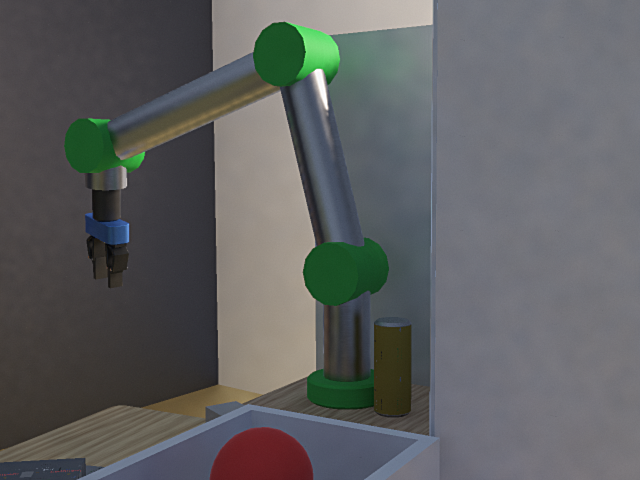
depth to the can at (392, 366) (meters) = 1.13
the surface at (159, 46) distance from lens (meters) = 4.18
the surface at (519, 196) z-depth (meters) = 0.68
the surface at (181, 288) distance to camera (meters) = 4.39
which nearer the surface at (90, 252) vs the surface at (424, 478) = surface at (424, 478)
